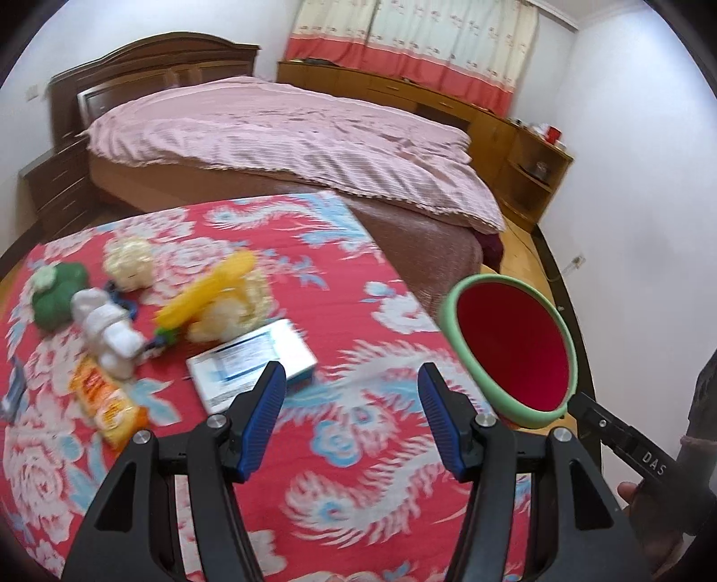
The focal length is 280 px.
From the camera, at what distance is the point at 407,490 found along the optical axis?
0.532ft

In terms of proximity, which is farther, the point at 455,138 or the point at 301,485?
the point at 455,138

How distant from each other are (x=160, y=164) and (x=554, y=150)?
8.503 feet

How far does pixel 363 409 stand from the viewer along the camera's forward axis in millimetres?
203

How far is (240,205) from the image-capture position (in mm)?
362

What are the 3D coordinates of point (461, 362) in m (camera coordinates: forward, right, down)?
(0.278, 0.115, 0.072)

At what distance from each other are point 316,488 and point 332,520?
0.088 feet

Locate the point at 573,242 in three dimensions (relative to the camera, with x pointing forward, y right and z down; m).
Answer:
(1.351, 1.419, -0.351)

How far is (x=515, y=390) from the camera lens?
0.44 metres

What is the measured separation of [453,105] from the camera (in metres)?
2.18

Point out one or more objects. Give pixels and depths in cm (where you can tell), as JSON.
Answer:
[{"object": "pink cover", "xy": [287, 134], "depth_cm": 79.9}, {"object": "orange snack packet", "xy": [105, 401]}, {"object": "white wad", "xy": [108, 331]}, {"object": "red flowered cloth", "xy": [341, 470], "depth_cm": 16.6}, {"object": "yellow wrapper", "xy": [206, 291], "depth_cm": 17.0}]

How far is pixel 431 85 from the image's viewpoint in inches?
89.47

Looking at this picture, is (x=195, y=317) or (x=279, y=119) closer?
(x=195, y=317)

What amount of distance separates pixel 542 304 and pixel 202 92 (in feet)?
6.86

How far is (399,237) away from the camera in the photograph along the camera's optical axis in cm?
67.9

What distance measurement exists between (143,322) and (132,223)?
19.7 centimetres

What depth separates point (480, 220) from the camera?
24.72 inches

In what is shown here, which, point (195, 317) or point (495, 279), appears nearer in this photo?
point (195, 317)
